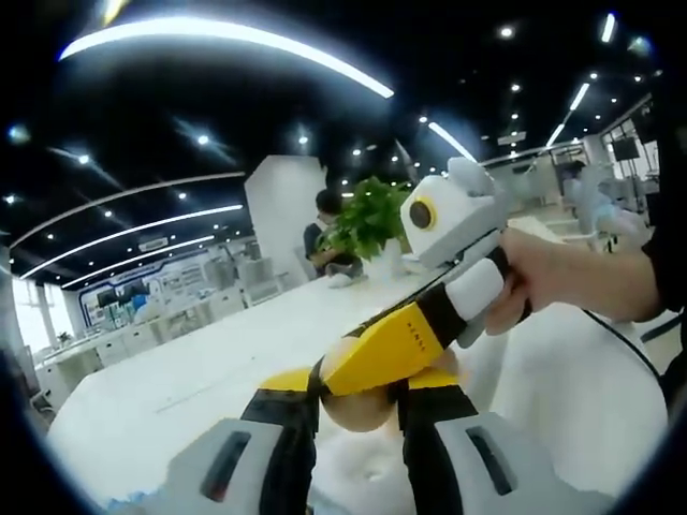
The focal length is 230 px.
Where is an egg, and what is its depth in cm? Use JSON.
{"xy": [360, 408], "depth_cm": 8.9}
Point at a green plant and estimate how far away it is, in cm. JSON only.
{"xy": [370, 220], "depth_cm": 66.6}
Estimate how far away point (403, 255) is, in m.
0.790
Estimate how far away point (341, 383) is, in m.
0.081
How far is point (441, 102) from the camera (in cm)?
301.4
